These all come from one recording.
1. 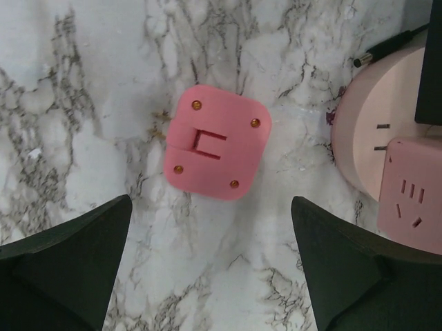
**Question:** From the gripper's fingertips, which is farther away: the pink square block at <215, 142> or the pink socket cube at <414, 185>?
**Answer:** The pink socket cube.

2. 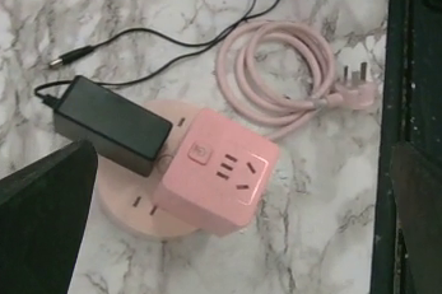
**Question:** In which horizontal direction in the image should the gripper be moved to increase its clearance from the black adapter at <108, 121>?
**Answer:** Right.

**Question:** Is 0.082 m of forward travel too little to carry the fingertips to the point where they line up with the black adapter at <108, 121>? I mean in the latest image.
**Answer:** Yep.

